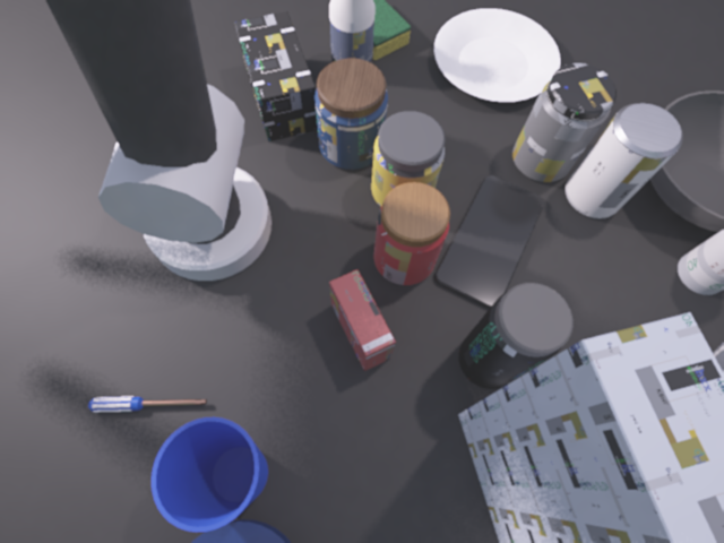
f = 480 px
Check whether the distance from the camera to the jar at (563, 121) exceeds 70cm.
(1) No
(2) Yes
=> 1
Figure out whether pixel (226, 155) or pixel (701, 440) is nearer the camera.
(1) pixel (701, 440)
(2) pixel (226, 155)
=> 1
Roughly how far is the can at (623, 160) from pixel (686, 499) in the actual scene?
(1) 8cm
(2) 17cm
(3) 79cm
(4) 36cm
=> 4
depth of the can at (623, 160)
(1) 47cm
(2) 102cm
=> 1
